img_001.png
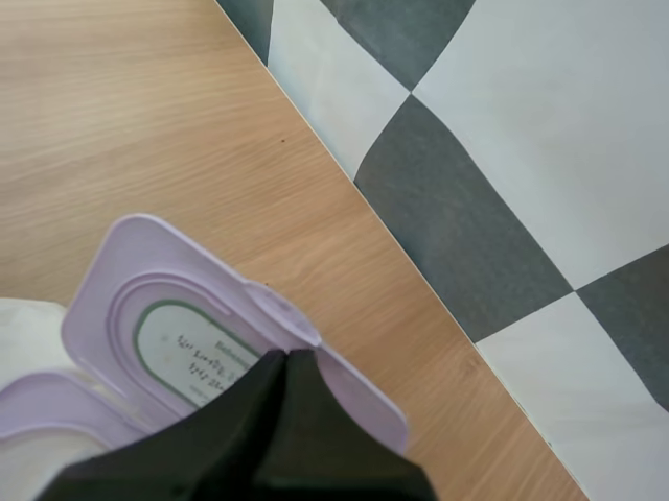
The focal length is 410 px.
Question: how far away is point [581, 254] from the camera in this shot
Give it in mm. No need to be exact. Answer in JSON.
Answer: {"result_mm": 208}

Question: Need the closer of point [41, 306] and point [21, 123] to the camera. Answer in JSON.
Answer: {"result": "point [41, 306]"}

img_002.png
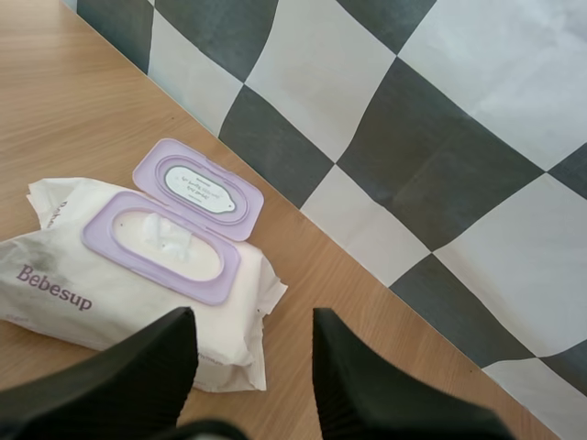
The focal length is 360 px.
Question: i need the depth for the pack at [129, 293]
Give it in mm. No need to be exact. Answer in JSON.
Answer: {"result_mm": 236}

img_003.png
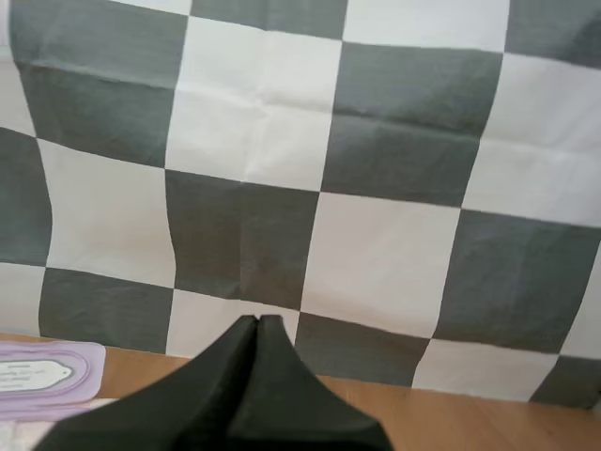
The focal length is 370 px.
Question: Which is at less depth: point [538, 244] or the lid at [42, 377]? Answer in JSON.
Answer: {"result": "lid at [42, 377]"}

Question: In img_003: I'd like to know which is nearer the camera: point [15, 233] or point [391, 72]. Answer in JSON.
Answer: {"result": "point [391, 72]"}

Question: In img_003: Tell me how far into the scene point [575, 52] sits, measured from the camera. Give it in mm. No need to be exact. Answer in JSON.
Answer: {"result_mm": 358}

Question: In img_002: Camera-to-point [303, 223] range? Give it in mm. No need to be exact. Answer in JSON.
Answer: {"result_mm": 471}

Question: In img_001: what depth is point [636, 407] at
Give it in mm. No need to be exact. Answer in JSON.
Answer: {"result_mm": 213}

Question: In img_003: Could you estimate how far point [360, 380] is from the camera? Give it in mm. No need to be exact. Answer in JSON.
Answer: {"result_mm": 459}

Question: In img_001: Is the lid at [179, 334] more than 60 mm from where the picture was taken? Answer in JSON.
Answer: {"result": true}

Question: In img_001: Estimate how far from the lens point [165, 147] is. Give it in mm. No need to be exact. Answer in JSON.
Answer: {"result_mm": 285}

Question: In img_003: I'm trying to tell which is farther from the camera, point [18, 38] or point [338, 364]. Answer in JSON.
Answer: {"result": "point [338, 364]"}

